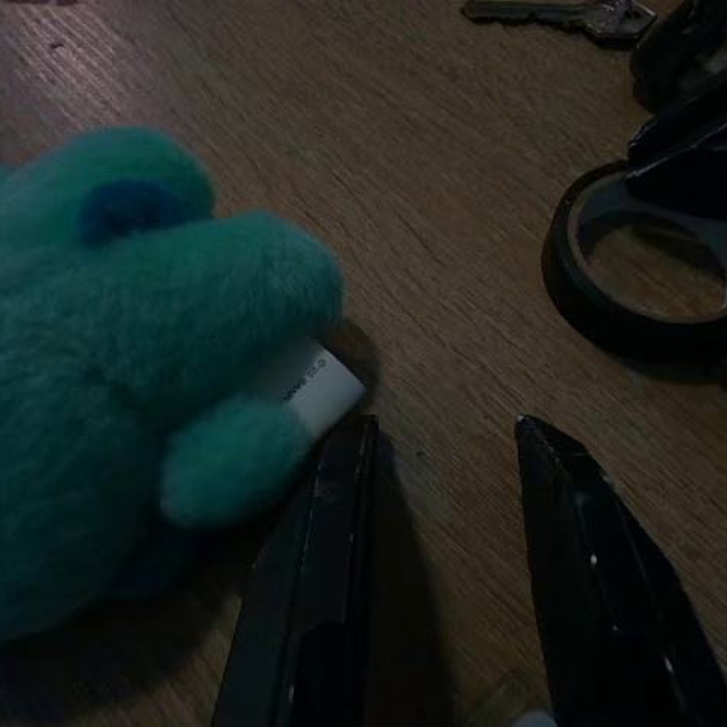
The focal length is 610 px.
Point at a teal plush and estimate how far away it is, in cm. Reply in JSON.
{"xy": [85, 365], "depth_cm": 8.1}
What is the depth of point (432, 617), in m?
0.106
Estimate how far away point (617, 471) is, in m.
0.119
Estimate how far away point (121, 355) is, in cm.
8.3
